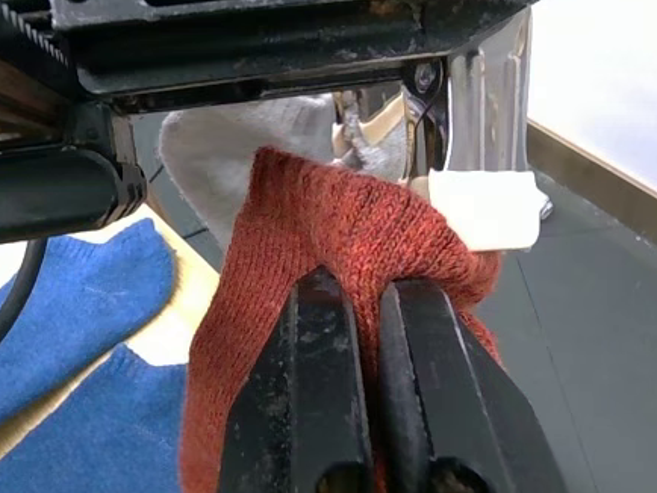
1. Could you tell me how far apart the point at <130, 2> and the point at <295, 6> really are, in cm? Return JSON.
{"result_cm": 2.0}
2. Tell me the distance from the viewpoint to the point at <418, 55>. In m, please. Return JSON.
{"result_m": 0.090}
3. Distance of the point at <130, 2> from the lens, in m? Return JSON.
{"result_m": 0.067}
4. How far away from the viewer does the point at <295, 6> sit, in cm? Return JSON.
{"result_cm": 7.4}
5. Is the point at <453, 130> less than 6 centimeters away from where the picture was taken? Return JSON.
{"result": false}
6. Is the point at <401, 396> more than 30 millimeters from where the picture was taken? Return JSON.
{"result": true}
